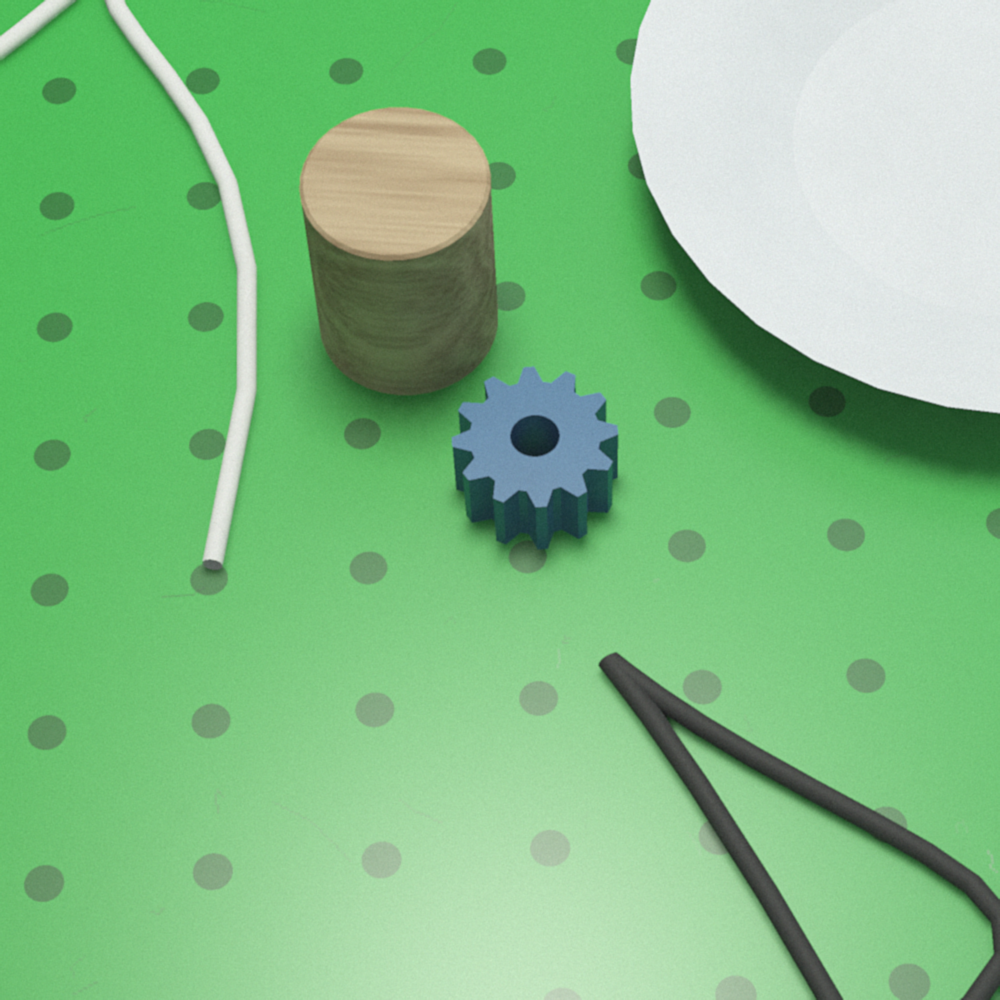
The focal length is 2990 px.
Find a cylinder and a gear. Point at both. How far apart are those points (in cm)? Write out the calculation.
Cylinder: at (401, 249), depth ≈ 60.6 cm
Gear: at (535, 457), depth ≈ 61.9 cm
Difference across the image ≈ 5.0 cm
Depth difference = 61.9 - 60.6 = 1.3 cm
Total distance = √(difference across the image² + depth difference²) = √(5.0² + 1.3²) = 5.2 cm
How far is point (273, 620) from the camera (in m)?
0.621
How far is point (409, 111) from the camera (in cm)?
62.4
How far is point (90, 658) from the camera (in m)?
0.618
